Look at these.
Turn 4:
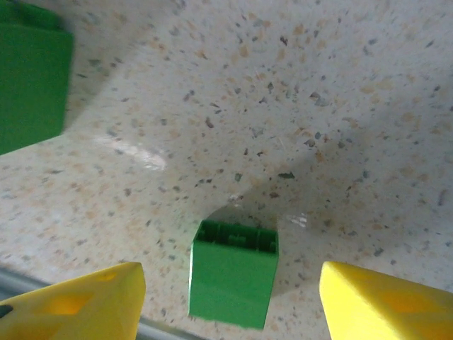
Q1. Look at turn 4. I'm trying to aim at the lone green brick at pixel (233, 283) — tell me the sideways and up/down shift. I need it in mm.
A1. 1 mm to the right / 11 mm down.

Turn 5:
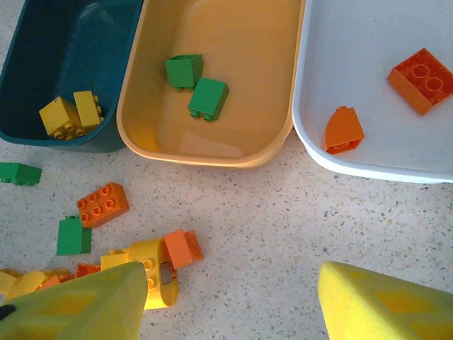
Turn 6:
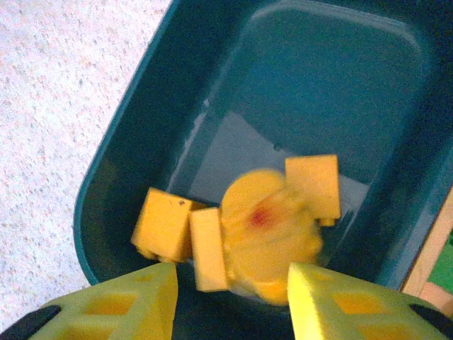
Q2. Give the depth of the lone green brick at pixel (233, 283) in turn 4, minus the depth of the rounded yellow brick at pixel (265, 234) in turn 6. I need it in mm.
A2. -45 mm.

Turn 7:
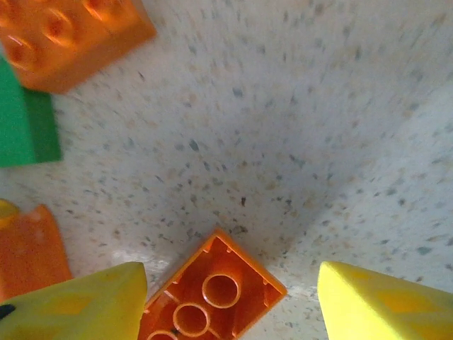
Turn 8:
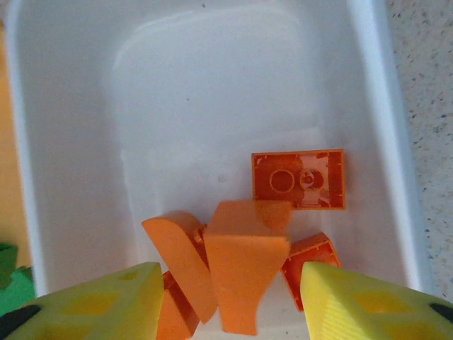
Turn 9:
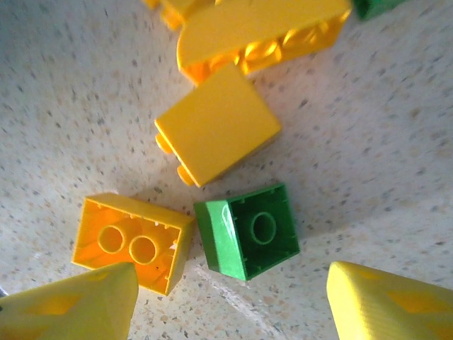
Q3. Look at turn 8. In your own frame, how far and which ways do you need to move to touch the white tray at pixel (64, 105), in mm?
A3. 90 mm to the left / 39 mm up / 80 mm forward.

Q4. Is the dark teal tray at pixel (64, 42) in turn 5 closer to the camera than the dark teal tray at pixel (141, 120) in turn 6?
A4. Nope.

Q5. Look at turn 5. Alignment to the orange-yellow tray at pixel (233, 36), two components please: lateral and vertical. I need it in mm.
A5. 5 mm to the right / 73 mm up.

